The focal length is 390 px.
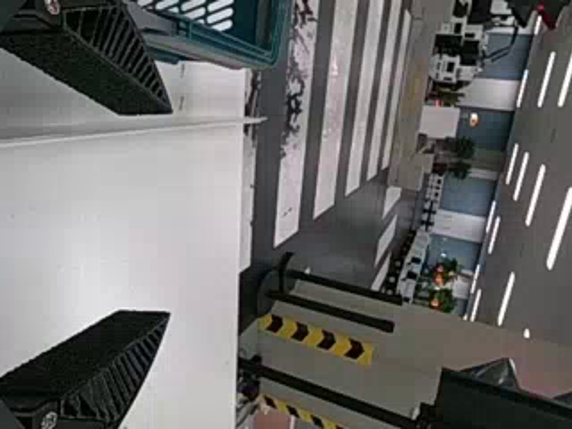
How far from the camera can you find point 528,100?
1050.4 cm

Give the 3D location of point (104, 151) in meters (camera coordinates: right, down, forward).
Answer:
(-0.170, -0.060, 0.372)

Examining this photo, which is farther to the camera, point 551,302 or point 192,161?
point 551,302

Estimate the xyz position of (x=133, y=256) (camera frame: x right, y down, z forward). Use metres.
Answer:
(-0.167, 0.046, 0.434)

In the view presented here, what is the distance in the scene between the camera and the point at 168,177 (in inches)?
18.05

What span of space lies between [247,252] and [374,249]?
4.654 m

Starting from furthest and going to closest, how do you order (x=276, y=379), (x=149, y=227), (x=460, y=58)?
(x=460, y=58)
(x=276, y=379)
(x=149, y=227)

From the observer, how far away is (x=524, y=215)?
26.234 feet

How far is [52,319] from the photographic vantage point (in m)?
0.360

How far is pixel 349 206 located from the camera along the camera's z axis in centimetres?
440.5

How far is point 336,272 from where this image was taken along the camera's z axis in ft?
14.791

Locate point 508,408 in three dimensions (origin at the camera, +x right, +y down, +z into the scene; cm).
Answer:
(87.0, 76.1, 146.0)

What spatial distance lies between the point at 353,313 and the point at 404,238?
1000.1 centimetres

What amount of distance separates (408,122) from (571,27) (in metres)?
4.284

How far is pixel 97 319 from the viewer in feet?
1.332

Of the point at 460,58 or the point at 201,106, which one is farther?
the point at 460,58

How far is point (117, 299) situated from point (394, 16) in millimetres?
5001

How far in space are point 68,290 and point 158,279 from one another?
0.118 m

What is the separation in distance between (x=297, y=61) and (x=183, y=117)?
2140mm

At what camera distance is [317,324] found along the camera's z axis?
2.678m

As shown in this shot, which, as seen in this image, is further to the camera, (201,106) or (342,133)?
(342,133)

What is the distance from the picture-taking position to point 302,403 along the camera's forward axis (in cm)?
269.7

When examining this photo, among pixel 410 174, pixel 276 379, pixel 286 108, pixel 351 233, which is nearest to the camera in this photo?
pixel 276 379
